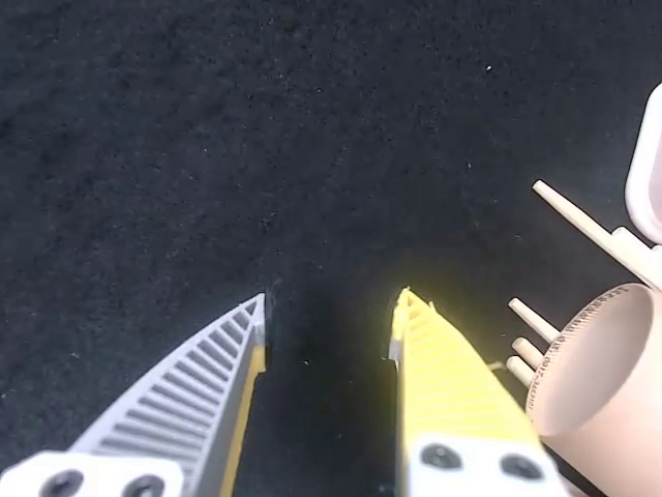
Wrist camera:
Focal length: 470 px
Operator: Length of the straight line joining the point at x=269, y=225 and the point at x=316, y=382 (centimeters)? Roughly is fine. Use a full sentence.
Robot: The estimated distance from the point at x=316, y=382 to the point at x=269, y=225 is 5 centimetres.
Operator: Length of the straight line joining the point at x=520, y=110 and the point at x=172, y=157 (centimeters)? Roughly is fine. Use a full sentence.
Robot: The estimated distance from the point at x=172, y=157 to the point at x=520, y=110 is 13 centimetres.
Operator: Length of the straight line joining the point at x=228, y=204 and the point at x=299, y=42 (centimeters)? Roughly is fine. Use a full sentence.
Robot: The estimated distance from the point at x=299, y=42 to the point at x=228, y=204 is 7 centimetres.
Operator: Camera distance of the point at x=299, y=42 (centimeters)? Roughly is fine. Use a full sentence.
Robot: As far as I can tell, the point at x=299, y=42 is 17 centimetres from the camera.
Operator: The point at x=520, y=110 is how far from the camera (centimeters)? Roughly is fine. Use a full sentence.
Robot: Seen from the camera, the point at x=520, y=110 lies at a depth of 18 centimetres.
